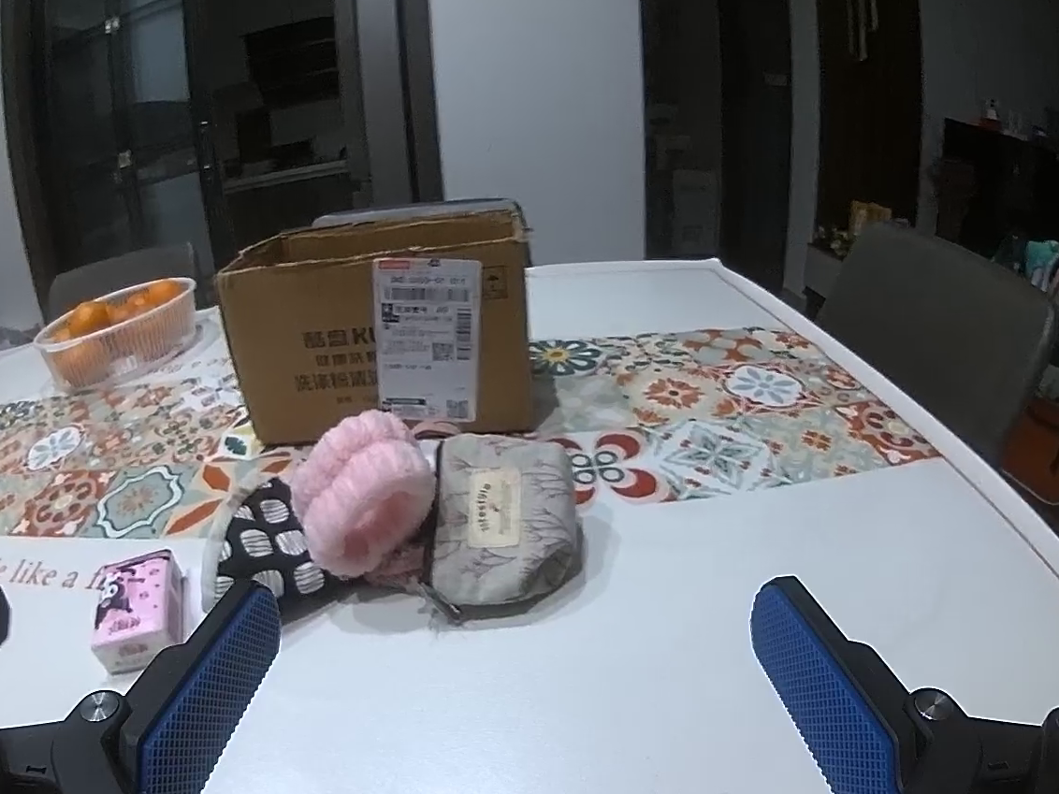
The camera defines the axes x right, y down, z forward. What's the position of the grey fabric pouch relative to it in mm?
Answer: (-3, 58, 302)
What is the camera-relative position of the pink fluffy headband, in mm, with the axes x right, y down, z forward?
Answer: (-72, 38, 269)
